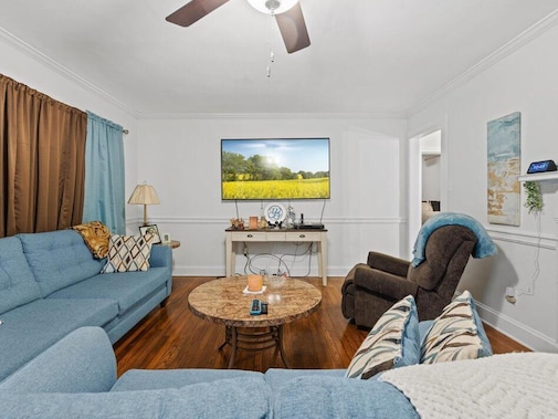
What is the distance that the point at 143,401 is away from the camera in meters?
0.43

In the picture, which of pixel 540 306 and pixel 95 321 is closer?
pixel 95 321

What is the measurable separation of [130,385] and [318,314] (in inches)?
85.9

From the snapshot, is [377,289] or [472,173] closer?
[377,289]

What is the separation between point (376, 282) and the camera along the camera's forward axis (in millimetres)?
2481

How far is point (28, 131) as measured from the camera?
2454 millimetres

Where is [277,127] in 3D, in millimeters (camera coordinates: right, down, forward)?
(-25, -1202, 4437)

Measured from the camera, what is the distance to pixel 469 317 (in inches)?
35.8

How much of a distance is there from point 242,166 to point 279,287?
2516 mm

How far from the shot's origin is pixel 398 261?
305cm

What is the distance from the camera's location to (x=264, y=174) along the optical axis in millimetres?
4405

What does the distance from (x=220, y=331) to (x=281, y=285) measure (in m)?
0.77

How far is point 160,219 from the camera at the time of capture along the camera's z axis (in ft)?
14.8

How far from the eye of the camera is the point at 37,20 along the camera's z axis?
2085 millimetres

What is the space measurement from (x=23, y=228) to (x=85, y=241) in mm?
467

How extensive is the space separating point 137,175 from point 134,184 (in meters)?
0.17

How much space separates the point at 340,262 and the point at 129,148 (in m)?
3.48

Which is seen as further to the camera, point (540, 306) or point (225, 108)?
point (225, 108)

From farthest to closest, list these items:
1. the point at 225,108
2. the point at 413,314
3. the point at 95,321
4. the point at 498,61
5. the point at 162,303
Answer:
the point at 225,108, the point at 162,303, the point at 498,61, the point at 95,321, the point at 413,314

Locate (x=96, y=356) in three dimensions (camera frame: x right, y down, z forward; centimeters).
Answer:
(-65, 52, 103)

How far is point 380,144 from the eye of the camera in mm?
4515

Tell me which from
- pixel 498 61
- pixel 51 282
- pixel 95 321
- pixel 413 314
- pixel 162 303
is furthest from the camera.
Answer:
pixel 162 303

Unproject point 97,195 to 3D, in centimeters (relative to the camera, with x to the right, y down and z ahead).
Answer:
(-212, -17, 343)
